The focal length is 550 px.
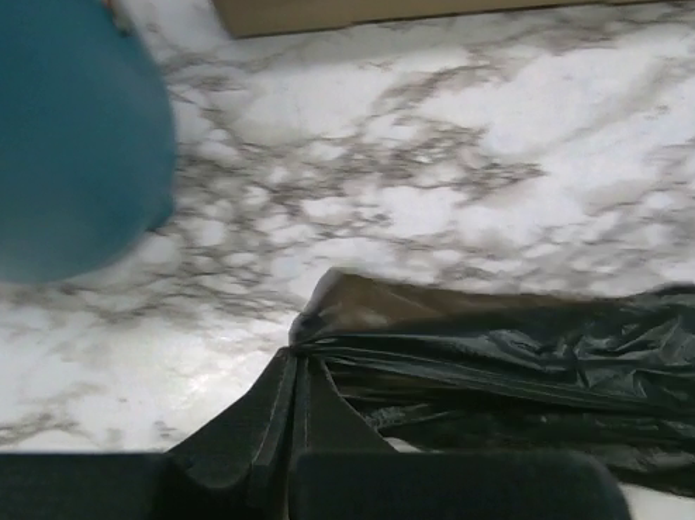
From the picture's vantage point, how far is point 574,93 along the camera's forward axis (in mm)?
439

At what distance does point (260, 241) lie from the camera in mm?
419

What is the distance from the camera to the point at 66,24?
236 mm

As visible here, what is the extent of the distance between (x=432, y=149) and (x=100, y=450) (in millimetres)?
334

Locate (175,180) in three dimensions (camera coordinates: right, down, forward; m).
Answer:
(-0.135, -0.062, 0.429)

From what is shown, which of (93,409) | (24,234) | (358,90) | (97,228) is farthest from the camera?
(358,90)

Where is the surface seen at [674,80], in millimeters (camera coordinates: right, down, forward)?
(251, -138, 439)

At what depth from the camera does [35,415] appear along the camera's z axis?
39.1 cm

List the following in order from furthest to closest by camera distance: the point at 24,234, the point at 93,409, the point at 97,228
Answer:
the point at 93,409 → the point at 97,228 → the point at 24,234

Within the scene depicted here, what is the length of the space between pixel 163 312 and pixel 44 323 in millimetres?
94

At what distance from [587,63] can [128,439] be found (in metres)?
0.451

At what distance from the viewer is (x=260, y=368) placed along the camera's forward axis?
0.394 meters

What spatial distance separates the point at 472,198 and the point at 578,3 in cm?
18.7

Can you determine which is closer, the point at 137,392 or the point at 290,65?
the point at 137,392

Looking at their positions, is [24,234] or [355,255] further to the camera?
[355,255]

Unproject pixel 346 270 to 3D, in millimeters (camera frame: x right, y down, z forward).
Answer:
(-1, 8, 409)

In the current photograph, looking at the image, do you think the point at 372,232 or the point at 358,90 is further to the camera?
the point at 358,90

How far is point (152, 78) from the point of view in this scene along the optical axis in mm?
351

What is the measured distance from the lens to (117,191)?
33.8cm

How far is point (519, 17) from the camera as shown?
457mm

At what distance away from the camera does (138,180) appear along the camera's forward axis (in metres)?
0.354

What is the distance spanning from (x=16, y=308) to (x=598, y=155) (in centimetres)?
46.0

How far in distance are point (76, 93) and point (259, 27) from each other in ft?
0.724
